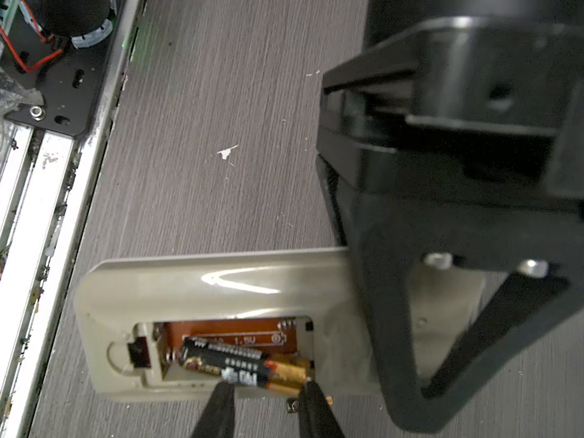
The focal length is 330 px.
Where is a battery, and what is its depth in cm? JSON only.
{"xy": [246, 366], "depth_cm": 10.4}
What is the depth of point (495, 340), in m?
0.089
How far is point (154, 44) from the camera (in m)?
0.308
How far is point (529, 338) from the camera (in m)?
0.087
